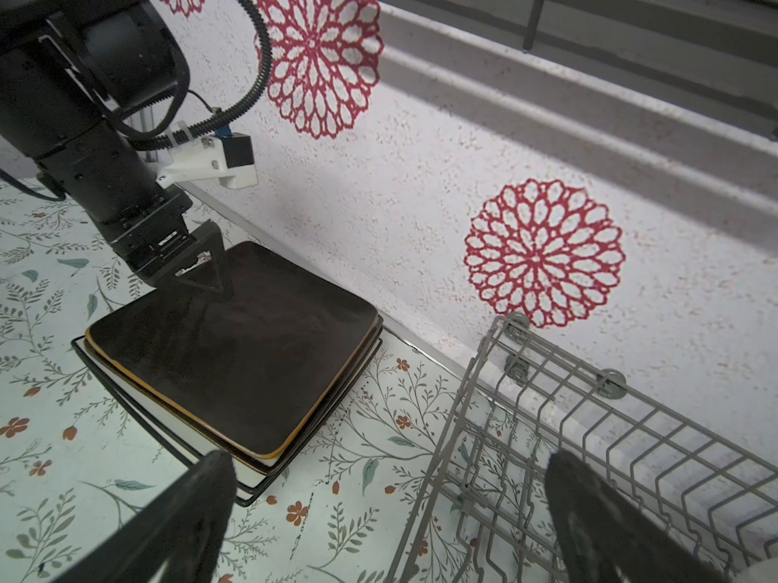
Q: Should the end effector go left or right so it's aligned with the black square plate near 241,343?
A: The answer is left.
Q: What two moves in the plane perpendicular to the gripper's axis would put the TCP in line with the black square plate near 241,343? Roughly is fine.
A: Go 14 cm left and 10 cm down.
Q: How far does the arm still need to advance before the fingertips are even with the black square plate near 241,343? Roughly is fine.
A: 20 cm more.
